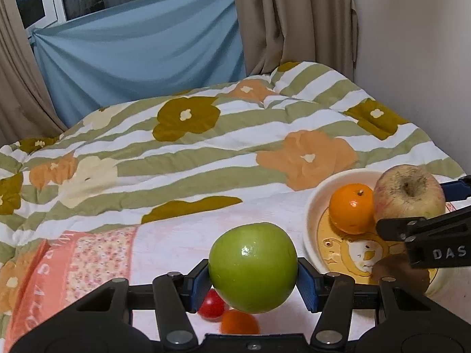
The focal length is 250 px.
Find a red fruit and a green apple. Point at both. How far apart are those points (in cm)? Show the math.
Red fruit: at (212, 309), depth ≈ 22.4 cm
Green apple: at (252, 261), depth ≈ 11.8 cm
Gap across the image ≈ 8.1 cm
Depth gap = 22.4 - 11.8 = 10.6 cm
Straight-line distance = √(gap across the image² + depth gap²) = √(8.1² + 10.6²) = 13.3 cm
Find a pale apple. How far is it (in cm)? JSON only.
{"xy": [407, 191], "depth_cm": 18.7}
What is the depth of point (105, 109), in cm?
98.9
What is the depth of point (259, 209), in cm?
33.4
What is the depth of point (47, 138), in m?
1.03
